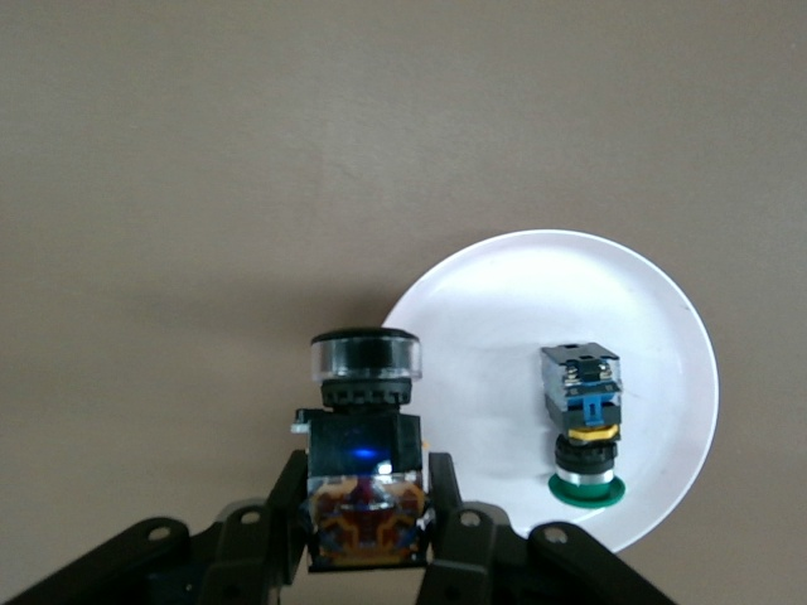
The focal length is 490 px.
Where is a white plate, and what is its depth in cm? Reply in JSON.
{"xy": [520, 293], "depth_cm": 25.8}
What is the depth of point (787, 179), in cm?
25.4
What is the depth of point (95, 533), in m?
0.281
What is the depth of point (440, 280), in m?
0.251
